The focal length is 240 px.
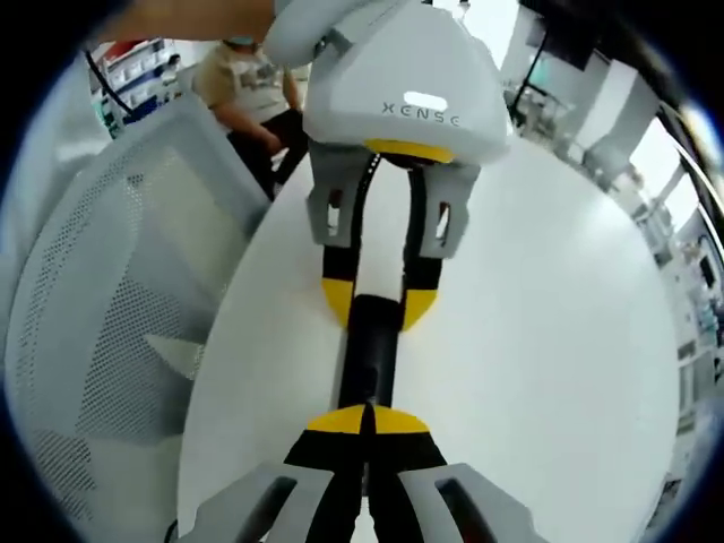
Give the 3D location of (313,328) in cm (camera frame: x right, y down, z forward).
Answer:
(-4.0, 3.2, 18.6)

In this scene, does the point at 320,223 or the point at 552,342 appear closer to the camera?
the point at 320,223

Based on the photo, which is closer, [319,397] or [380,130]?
[380,130]

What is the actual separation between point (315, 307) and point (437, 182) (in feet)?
0.437

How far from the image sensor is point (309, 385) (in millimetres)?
166

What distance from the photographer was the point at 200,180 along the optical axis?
0.588 ft

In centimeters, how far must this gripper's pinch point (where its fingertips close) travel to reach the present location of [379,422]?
4.2

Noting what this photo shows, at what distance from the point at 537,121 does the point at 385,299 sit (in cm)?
223.1

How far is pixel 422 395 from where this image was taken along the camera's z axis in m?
0.171

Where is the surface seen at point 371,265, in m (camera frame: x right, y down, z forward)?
(0.006, -0.020, 0.217)

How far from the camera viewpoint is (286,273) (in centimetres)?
20.5

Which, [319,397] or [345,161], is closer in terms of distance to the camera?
[345,161]

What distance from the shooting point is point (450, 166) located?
0.107 metres

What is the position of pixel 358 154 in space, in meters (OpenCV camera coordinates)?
(-0.003, -0.068, 0.108)

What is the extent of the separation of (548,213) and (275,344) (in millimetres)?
426

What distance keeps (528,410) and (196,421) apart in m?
0.296

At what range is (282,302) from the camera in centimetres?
19.3

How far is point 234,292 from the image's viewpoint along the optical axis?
7.57 inches

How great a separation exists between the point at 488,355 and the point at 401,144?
19.3 cm

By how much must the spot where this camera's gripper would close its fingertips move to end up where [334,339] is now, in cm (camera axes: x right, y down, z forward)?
(-3.5, -1.5, 5.6)

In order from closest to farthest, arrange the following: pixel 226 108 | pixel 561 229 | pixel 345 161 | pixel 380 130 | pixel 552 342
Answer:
pixel 380 130
pixel 345 161
pixel 552 342
pixel 561 229
pixel 226 108

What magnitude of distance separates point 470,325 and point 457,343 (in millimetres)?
22

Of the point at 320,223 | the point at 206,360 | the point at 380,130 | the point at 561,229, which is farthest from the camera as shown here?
the point at 561,229

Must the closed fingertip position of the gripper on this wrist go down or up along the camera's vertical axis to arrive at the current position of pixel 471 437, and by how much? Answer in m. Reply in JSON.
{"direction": "down", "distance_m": 0.068}

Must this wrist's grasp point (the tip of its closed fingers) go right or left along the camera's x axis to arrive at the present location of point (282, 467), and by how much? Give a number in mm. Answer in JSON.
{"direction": "left", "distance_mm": 35}

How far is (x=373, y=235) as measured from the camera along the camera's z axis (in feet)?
0.762

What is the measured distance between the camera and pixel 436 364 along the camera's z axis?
0.182 meters
